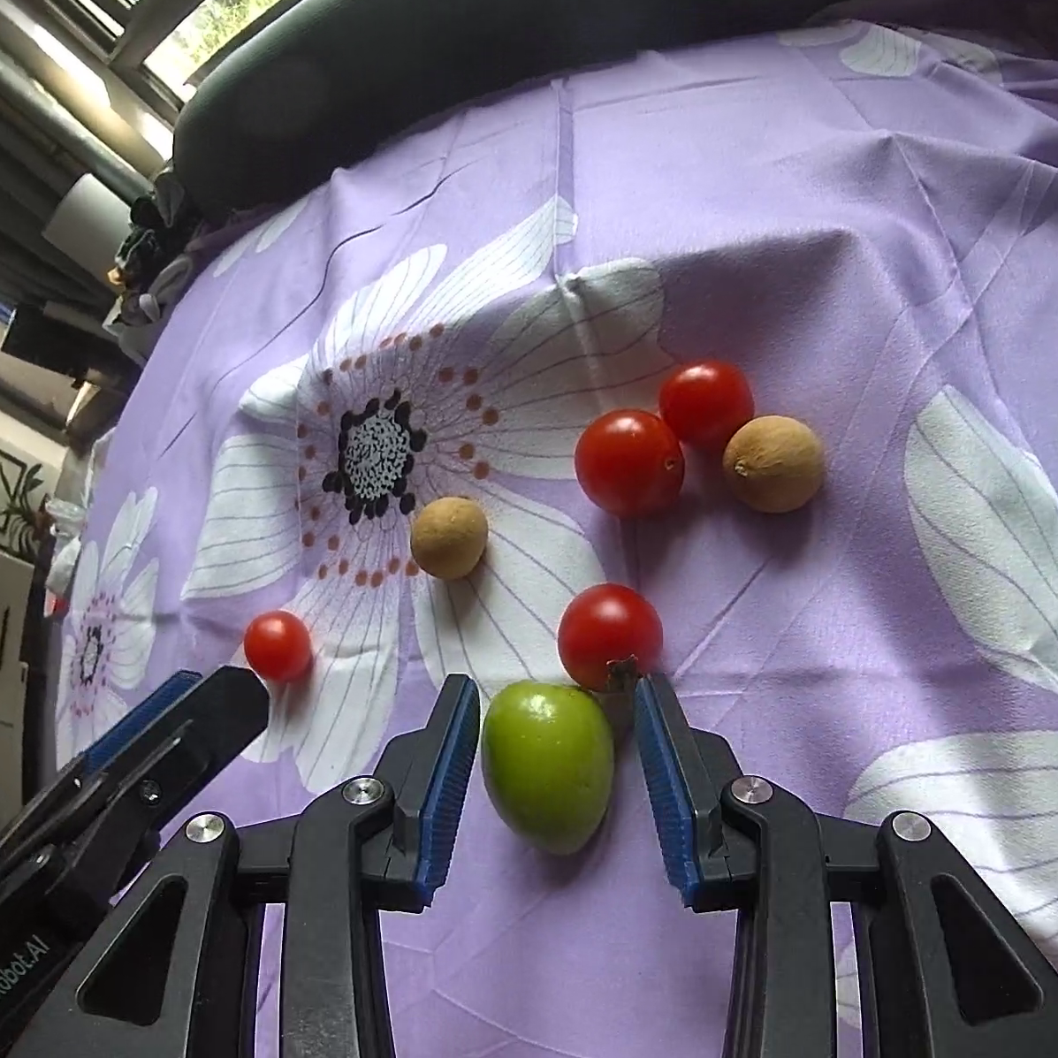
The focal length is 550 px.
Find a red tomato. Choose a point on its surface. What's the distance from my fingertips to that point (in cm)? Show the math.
Where the fingertips would meet: pixel (566, 699), depth ≈ 12.9 cm
Red tomato: pixel (610, 622), depth ≈ 13.5 cm
Forward = object depth − fingertip depth = 13.5 − 12.9 = 0.6 cm
Right of the fingertips ≈ 1.1 cm
Down from the fingertips ≈ -1.8 cm
Straight-line distance = √(forward² + right² + down²) = √(0.6² + 1.1² + (-1.8)²) = 2.2 cm
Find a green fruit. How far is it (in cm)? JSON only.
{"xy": [546, 738], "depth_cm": 11.9}
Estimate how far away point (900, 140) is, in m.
0.149
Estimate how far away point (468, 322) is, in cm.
18.2
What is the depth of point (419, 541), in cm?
16.7
